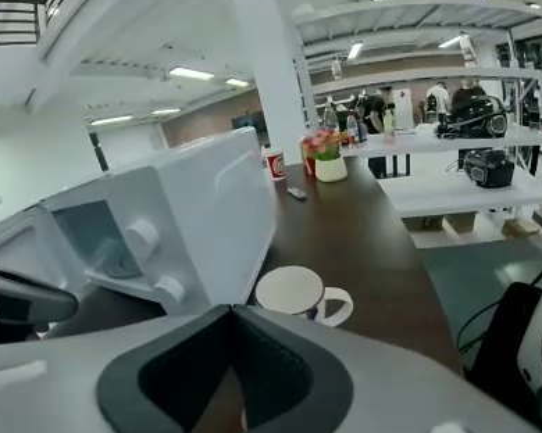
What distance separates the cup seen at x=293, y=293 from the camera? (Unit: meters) approx. 0.208 m
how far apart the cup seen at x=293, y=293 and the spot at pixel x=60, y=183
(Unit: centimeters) approx. 407.6 cm
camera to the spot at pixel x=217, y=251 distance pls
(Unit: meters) approx. 0.238 m
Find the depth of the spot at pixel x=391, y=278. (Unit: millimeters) approx. 302 mm
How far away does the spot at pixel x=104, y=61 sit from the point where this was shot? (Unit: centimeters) approx. 193.4 cm
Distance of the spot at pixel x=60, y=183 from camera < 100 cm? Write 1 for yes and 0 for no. 0
